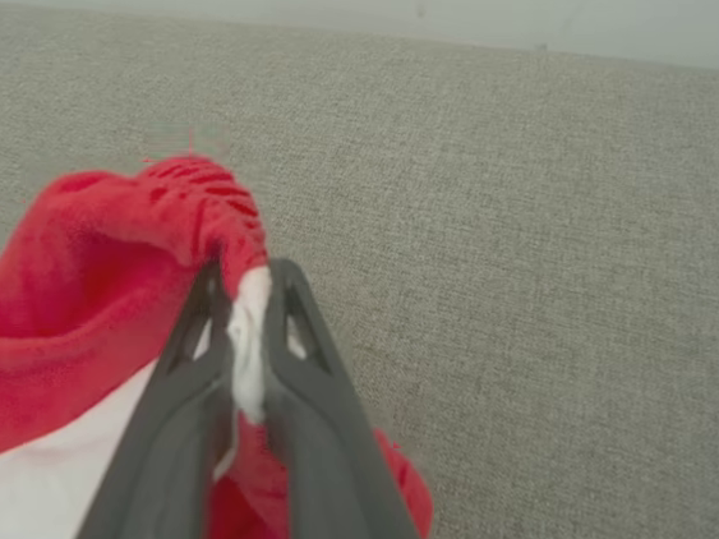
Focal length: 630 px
Range to the point at (162, 128)? 251 millimeters
Range to the point at (473, 534)? 153 millimeters
Range to the point at (272, 362)? 77 millimeters
